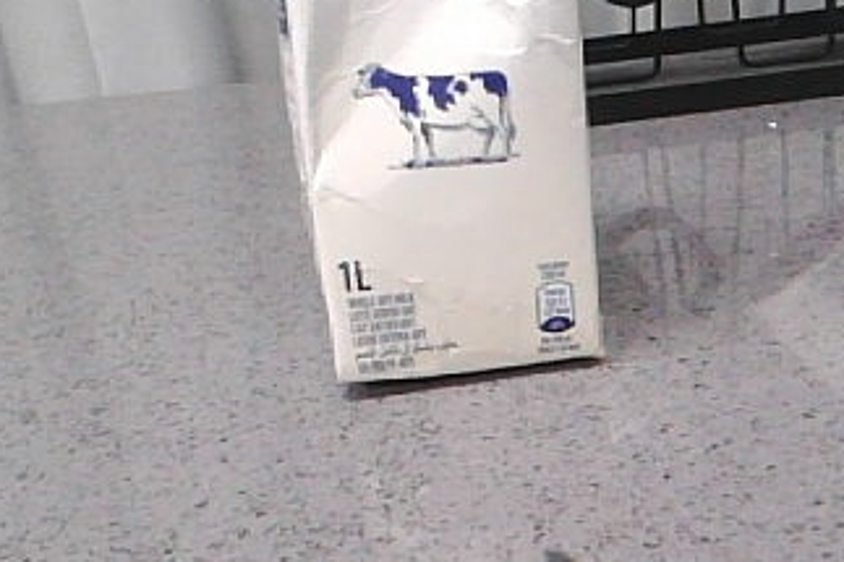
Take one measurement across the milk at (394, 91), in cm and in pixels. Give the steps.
Real size ≈ 7.2 cm
Edge pixels: (288, 100), (580, 76)
Apparent size = √((580 - 288)² + (100 - 76)²) = 293 px
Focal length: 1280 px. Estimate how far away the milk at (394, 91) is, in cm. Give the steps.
Distance = focal length · real size / apparent size = 1280 · 7.2 / 293 = 31.5 cm
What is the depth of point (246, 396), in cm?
36.2
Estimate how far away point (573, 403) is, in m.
0.338
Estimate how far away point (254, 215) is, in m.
0.516
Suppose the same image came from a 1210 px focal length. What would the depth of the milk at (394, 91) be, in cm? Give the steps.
Distance = focal length · real size / apparent size = 1210 · 7.2 / 293 = 29.7 cm
